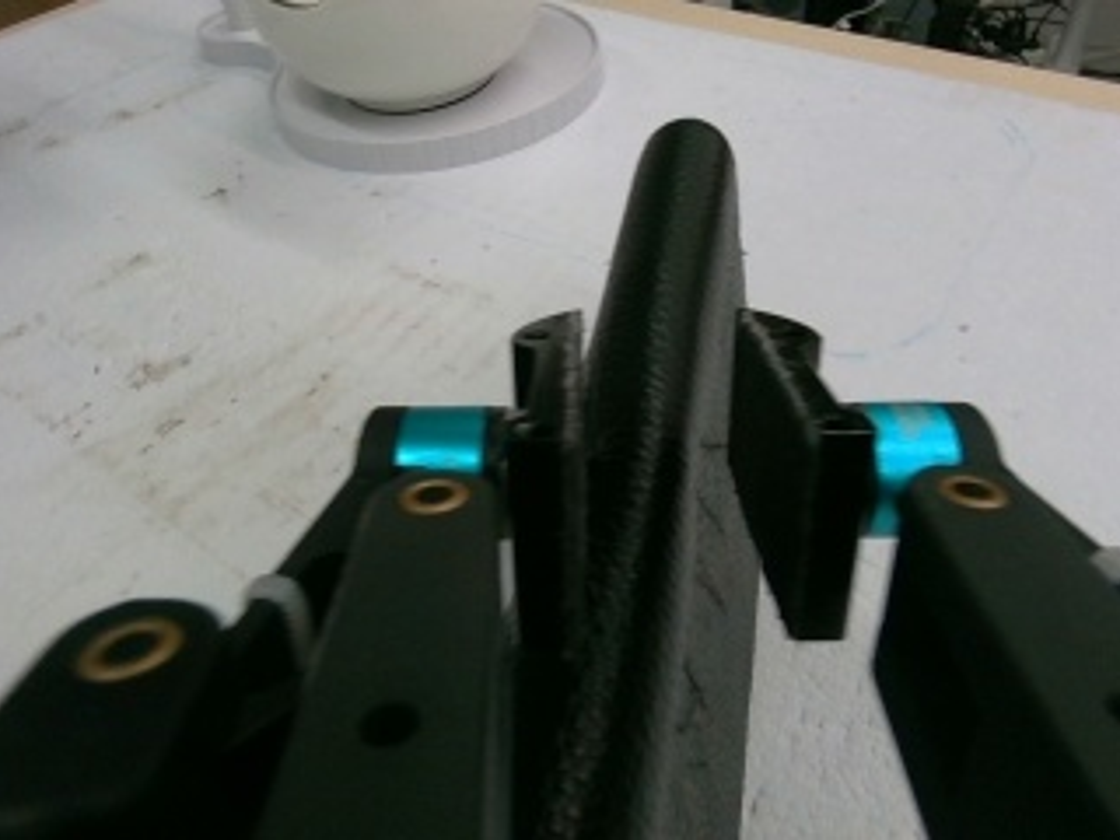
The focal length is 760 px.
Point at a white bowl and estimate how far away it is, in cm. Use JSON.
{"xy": [400, 54], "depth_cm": 30.8}
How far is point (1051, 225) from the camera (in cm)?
27.6
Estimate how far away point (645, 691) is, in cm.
8.4
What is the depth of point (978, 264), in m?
0.27
